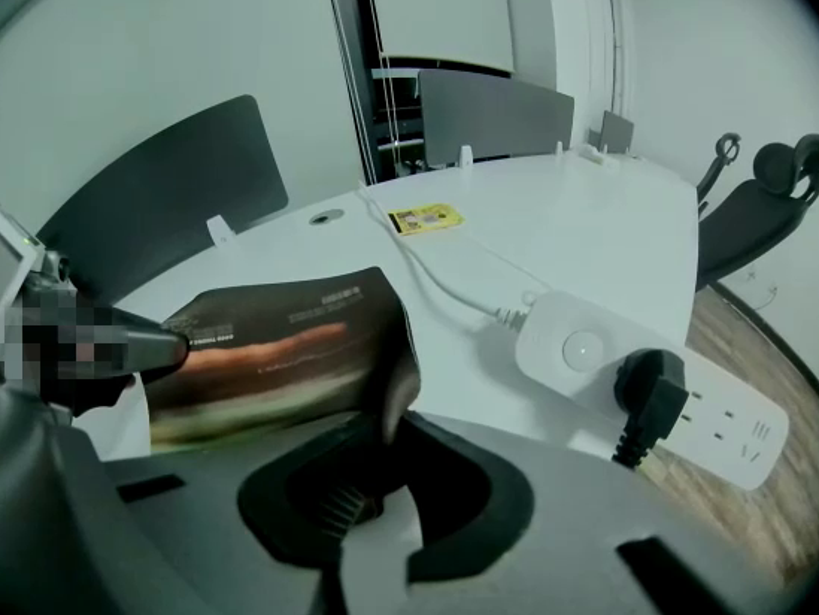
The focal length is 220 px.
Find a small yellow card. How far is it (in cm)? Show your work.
Pixel: (425, 218)
Edges: (394, 224), (459, 212)
Size in the image = √((459 − 394)² + (224 − 212)²) = 66 px
Actual size ≈ 9.7 cm
Depth = focal length × actual size ÷ size in the image = 220 × 9.7 ÷ 66 = 32.3 cm
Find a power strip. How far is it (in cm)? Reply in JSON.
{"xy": [575, 348], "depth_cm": 9.7}
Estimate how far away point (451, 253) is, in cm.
24.3
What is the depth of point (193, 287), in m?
0.29
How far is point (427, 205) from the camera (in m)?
0.35
